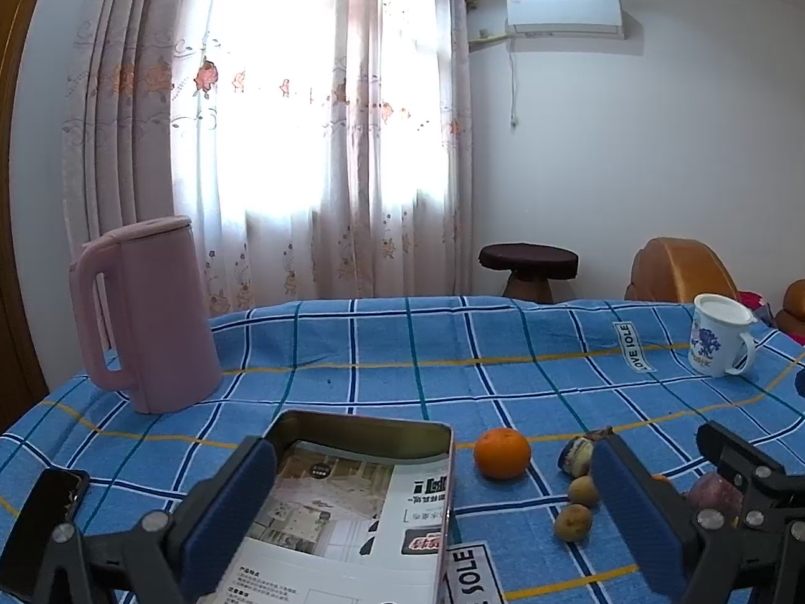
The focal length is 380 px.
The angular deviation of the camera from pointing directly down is 72 degrees.
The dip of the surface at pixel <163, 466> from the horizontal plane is 0 degrees.
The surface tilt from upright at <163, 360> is 6 degrees.
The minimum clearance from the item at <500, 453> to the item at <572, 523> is 58 mm.
